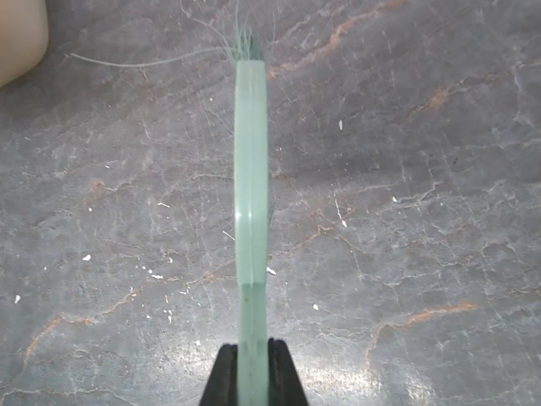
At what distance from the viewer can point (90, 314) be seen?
1.086 feet

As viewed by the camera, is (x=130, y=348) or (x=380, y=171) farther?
(x=130, y=348)

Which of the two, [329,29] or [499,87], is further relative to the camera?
[329,29]

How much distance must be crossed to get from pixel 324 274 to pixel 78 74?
384mm

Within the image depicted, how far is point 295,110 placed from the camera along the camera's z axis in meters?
0.298

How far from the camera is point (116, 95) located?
1.137ft

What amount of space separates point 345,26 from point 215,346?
329 millimetres

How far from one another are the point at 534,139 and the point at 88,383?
1.612ft

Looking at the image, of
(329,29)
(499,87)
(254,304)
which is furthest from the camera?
(329,29)

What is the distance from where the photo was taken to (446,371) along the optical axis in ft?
0.838

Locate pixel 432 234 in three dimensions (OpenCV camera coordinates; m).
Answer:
(0.140, 0.025, 0.265)

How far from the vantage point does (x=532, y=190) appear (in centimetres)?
25.2

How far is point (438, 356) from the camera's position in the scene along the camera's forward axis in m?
0.257

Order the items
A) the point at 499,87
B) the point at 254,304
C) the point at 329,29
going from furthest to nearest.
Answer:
the point at 329,29
the point at 499,87
the point at 254,304

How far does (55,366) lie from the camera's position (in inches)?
13.21

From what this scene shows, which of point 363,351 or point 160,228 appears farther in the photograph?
point 160,228

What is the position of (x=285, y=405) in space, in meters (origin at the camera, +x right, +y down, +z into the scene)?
(0.003, 0.043, 0.069)

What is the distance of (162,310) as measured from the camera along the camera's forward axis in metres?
0.312

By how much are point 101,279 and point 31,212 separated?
13.9 centimetres

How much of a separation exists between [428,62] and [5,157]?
1.734 ft

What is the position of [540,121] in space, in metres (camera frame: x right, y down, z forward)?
(0.222, -0.064, 0.254)

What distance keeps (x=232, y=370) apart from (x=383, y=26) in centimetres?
31.3

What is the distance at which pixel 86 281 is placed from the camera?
1.100 feet
